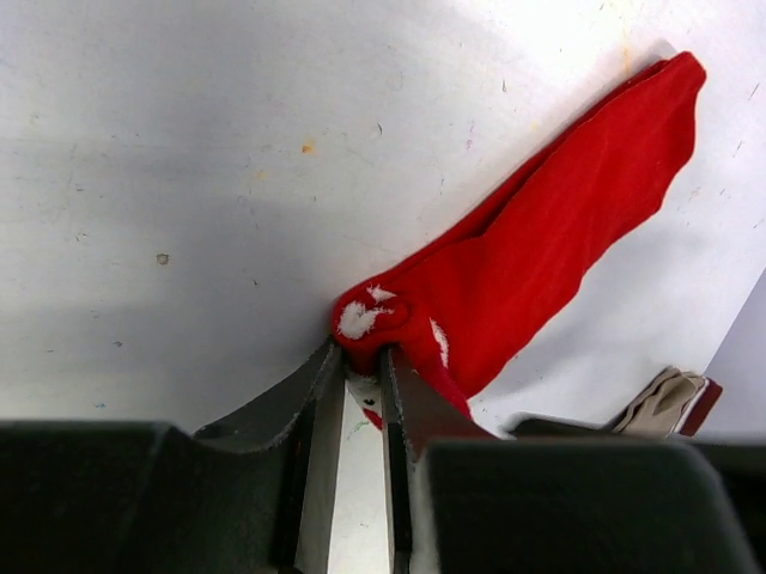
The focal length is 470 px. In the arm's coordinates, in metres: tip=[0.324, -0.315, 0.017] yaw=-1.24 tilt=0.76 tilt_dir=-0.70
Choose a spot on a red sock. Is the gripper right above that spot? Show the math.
Red sock: pixel (467, 299)
Where the gripper would land: (362, 345)
Error right in the picture ≈ 0.043 m
Error up in the picture ≈ 0.003 m
Picture right, in the arm's axes = (cos(yaw), sin(yaw)) = (cos(-1.24), sin(-1.24)) = (0.325, -0.946)
Picture up, in the arm's axes = (-sin(yaw), cos(yaw)) = (0.946, 0.325)
Move = error right * picture right + error up * picture up = 0.043 * (0.325, -0.946) + 0.003 * (0.946, 0.325) = (0.017, -0.040) m
New position = tip + move = (0.324, -0.315) + (0.017, -0.040) = (0.341, -0.355) m
Length of the move = sqrt(0.017^2 + (-0.040)^2) = 0.043 m
Lined up (within 0.02 m)? 0.043 >= 0.02, so no
